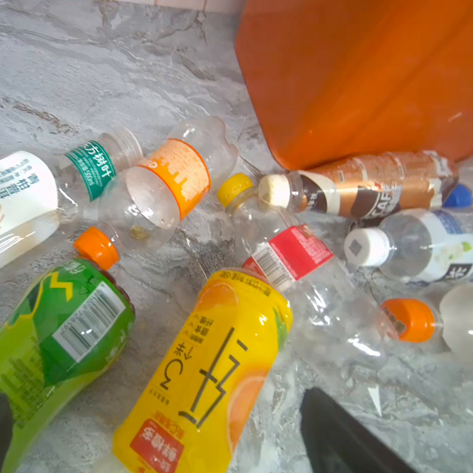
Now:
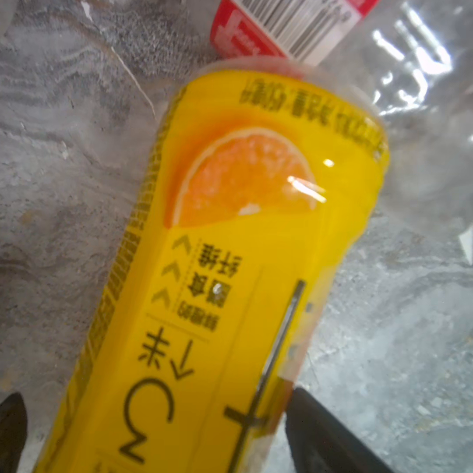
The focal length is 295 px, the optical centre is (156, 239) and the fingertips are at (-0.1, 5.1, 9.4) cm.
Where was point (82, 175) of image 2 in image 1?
[173, 312]
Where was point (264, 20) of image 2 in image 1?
[264, 269]
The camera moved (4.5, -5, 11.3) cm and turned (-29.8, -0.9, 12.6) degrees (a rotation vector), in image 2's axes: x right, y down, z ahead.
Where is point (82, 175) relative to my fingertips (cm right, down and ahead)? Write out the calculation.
Same point in image 1: (173, 312)
Lens distortion: small
Corrected for the turn = (173, 312) rotated by (29.8, 0.9, -12.6) degrees = (176, 150)
Shift in x = 176 - 82 = 94 px
Pixels from centre = 176 - 156 = 20 px
Depth = (focal length * move right - pixels from centre * move ahead) / shift = (295 * 4.5 - 20 * 11.3) / 94 = (1327.5 - 226) / 94 = 1101.5 / 94 = 11.7 cm
Right of the camera = (x - centre x) * depth / focal length = (82 - 156) * 11.7 / 295 = -2.9 cm
Down from the camera = (y - centre y) * depth / focal length = (175 - 239) * 11.7 / 295 = -2.5 cm
Offset = (right, down, depth) - fingertips = (-2.9, -2.5, 11.7) - (-0.1, 5.1, 9.4) = (-2.8, -7.6, 2.3) cm
Between the fingers? no
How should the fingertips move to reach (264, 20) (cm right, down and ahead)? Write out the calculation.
Same point in image 1: (264, 269)
Lens distortion: small, but non-square pixels can throw off triangulation
Estimated depth ~ 7.5 cm
Right of the camera ~ 2.8 cm
Down from the camera ~ -5.3 cm
Offset = (right, down, depth) - fingertips = (2.8, -5.3, 7.5) - (-0.1, 5.1, 9.4) = (2.9, -10.4, -1.9) cm
Between the fingers? no
